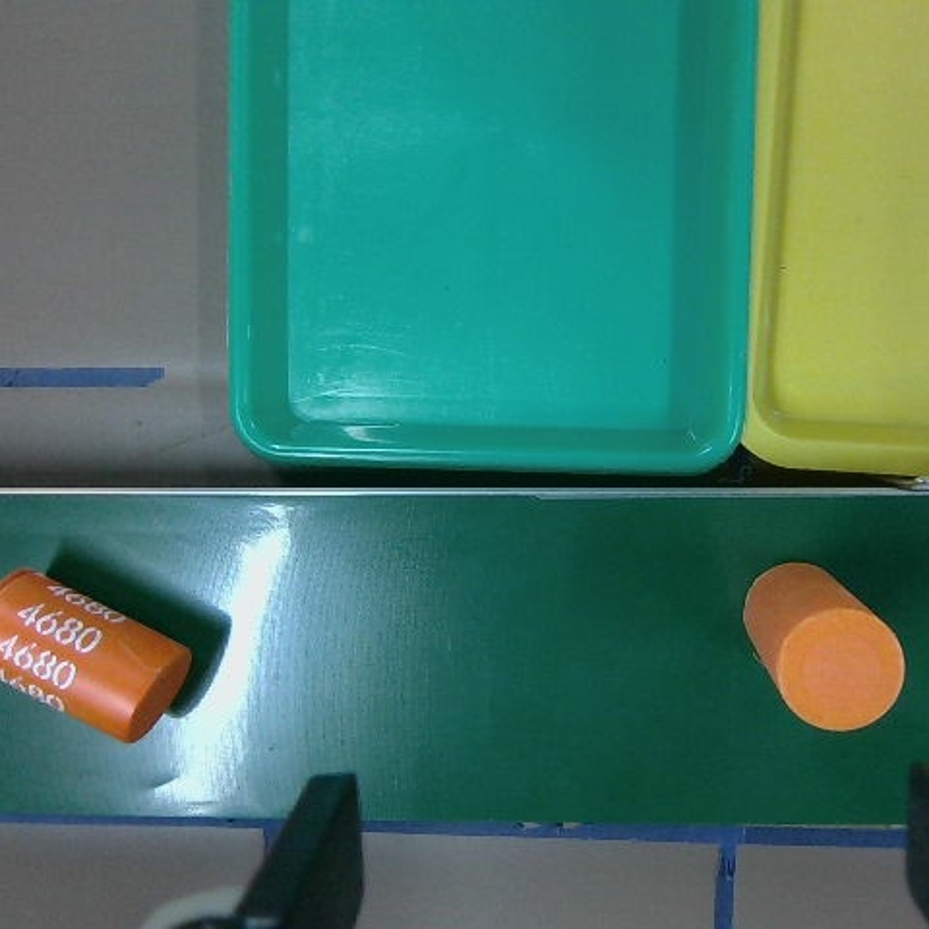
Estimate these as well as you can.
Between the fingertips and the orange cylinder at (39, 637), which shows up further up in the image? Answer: the orange cylinder at (39, 637)
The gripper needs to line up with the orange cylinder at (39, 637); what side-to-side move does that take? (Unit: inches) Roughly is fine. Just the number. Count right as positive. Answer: -9
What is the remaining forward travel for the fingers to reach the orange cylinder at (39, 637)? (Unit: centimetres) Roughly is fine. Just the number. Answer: 22
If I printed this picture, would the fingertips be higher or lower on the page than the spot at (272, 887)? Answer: higher
